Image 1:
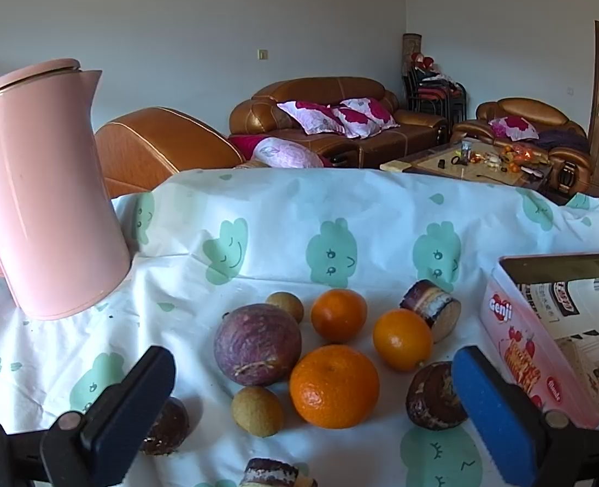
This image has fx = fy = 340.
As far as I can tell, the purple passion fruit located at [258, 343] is 16.4cm from the camera.
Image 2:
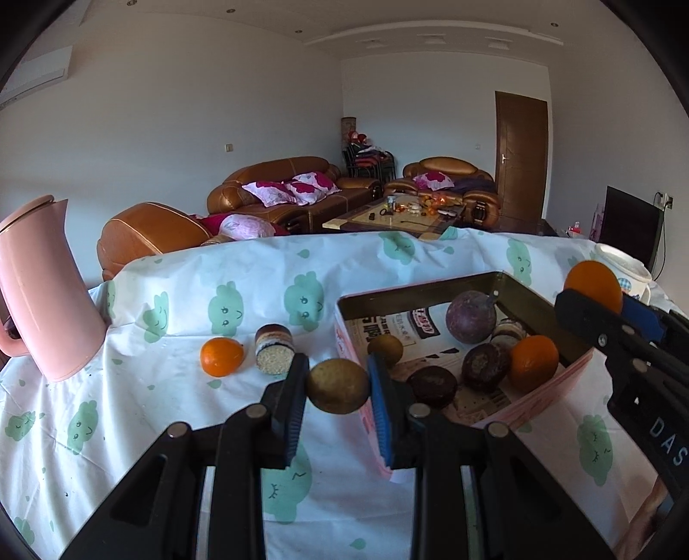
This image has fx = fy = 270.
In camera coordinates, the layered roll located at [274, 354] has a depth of 20.6cm.
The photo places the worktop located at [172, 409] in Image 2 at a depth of 17.7cm.
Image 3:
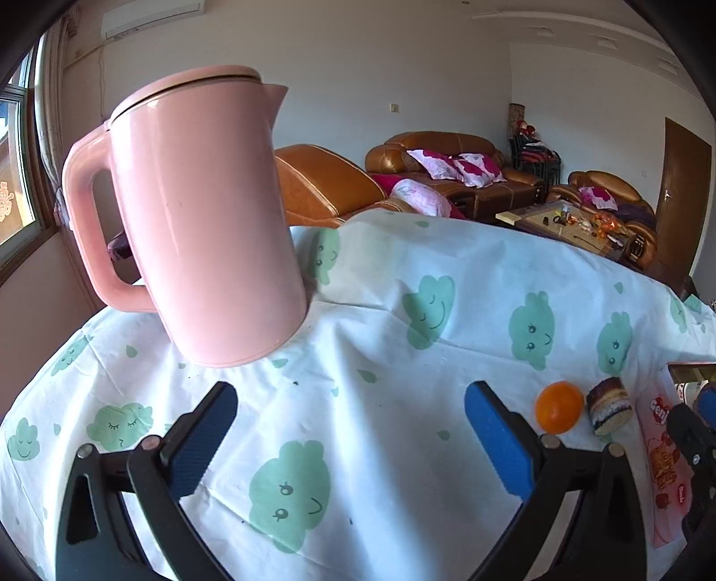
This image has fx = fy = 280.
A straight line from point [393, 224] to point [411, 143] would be 246.1cm long.
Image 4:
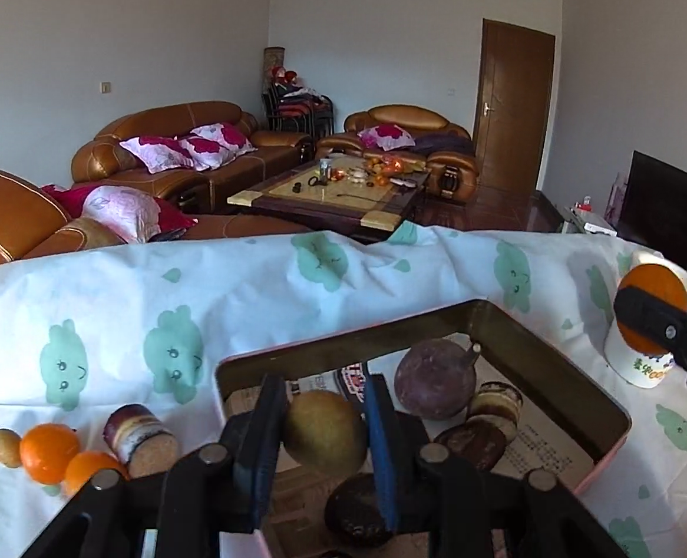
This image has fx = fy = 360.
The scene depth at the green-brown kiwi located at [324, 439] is 9.9cm.
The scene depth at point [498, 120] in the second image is 285.8cm.
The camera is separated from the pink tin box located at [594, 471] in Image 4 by 12.0cm.
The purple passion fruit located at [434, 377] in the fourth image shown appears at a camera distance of 18.9cm.
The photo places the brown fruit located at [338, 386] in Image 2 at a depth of 10.0cm.
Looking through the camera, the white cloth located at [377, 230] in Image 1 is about 29.0cm away.
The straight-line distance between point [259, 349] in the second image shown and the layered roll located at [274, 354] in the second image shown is 1.4cm.
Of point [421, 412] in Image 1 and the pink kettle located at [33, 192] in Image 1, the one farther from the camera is the pink kettle located at [33, 192] in Image 1.
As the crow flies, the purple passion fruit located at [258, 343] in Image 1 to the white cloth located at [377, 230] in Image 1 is 16.7cm.
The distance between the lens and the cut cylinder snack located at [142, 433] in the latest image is 14.7cm.
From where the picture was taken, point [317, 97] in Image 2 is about 325.7cm away.
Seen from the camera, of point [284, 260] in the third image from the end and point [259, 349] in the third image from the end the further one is point [284, 260] in the third image from the end.
